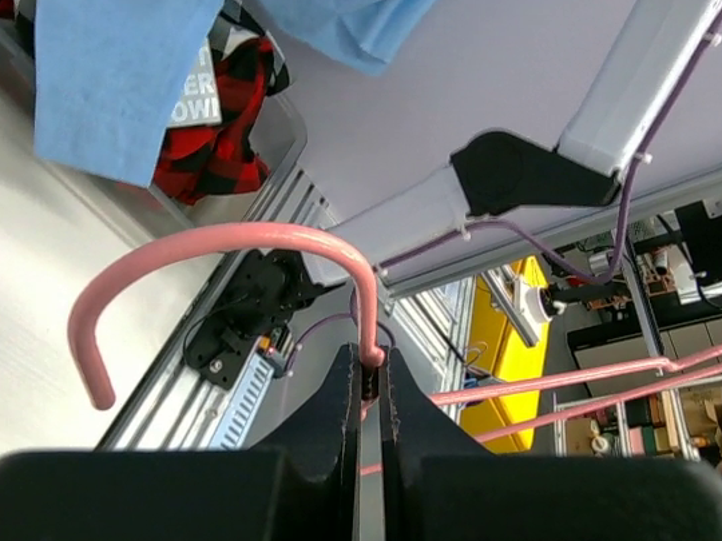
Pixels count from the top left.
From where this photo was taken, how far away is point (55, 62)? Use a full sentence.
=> Looking through the camera, point (55, 62) is about 445 millimetres away.
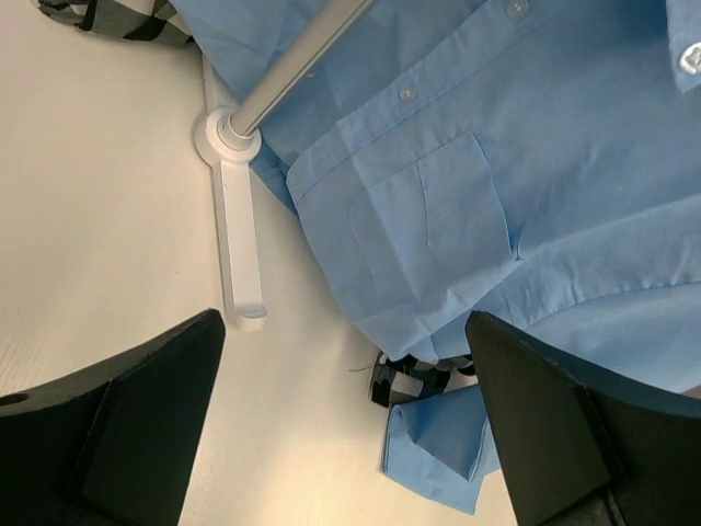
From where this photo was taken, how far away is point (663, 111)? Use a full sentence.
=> Looking through the camera, point (663, 111) is about 215 millimetres away.
